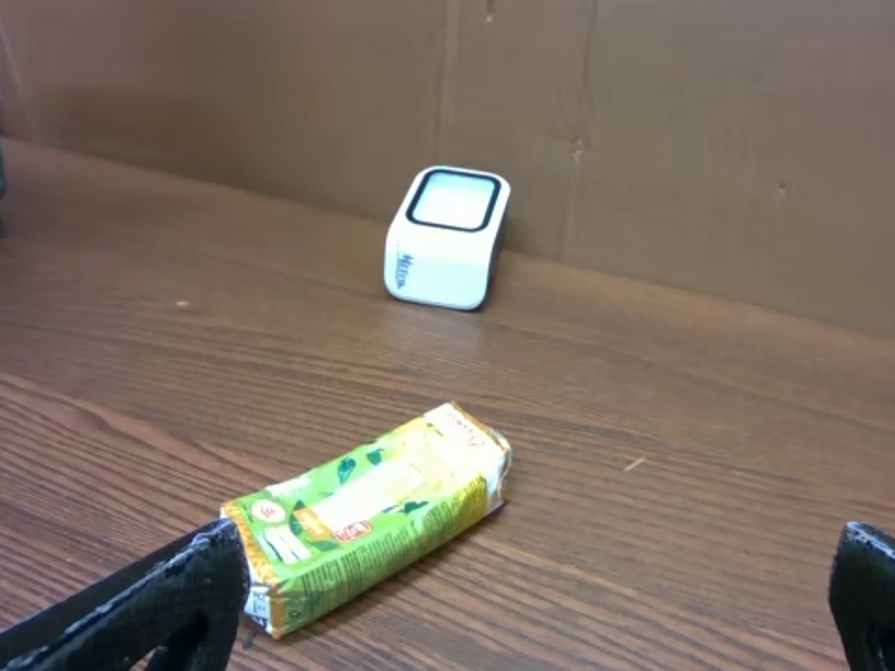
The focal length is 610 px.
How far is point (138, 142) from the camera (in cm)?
75.9
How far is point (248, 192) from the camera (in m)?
0.716
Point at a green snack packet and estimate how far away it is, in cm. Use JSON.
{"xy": [340, 524], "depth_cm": 26.7}
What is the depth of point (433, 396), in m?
0.409
